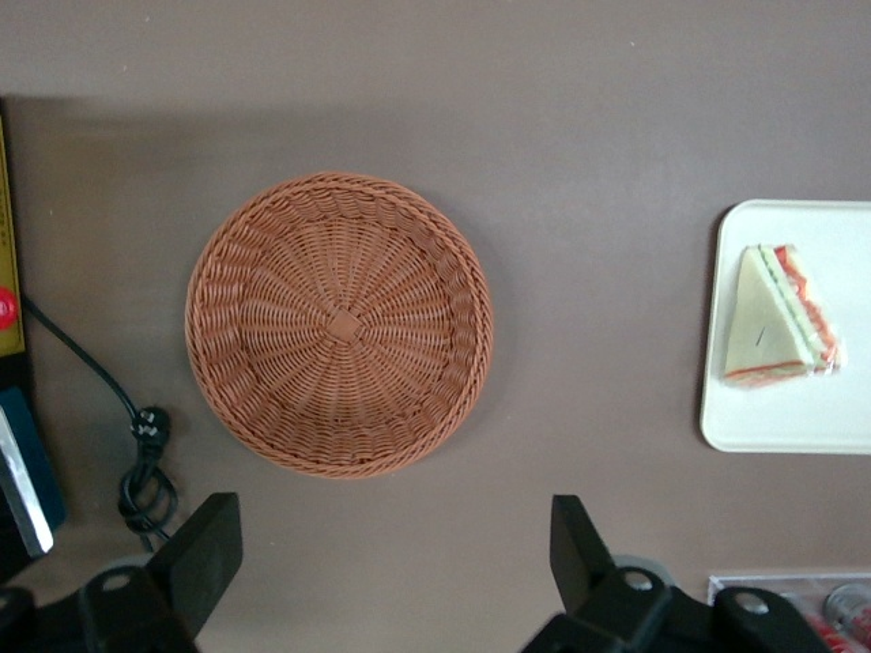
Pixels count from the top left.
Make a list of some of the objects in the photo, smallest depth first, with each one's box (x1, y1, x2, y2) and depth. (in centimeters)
wrapped sandwich: [724, 245, 845, 386]; 48.3 cm
yellow emergency stop box: [0, 118, 24, 356]; 51.5 cm
round wicker basket: [186, 173, 493, 478]; 54.2 cm
white rectangular plate: [701, 200, 871, 453]; 57.0 cm
clear plastic container: [708, 573, 871, 653]; 59.9 cm

